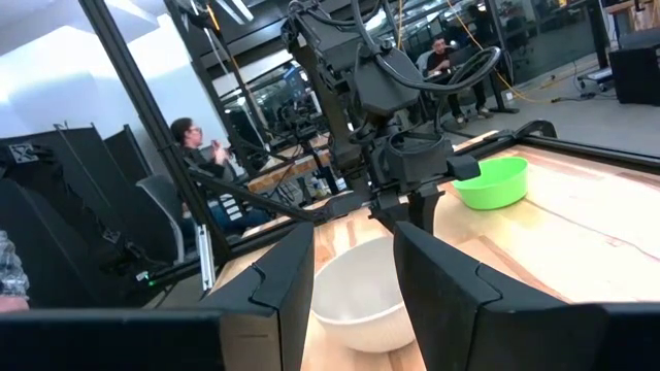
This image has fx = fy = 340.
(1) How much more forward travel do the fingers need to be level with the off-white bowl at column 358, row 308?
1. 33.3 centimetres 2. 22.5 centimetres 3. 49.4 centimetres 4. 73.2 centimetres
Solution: 2.
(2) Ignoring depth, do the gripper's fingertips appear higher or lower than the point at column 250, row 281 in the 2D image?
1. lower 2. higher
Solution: 2.
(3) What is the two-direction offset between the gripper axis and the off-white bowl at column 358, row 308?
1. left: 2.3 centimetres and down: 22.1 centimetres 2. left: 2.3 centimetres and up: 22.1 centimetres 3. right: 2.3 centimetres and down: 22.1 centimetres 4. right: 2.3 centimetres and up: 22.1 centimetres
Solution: 3.
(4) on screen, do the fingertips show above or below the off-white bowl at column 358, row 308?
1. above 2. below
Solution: 1.
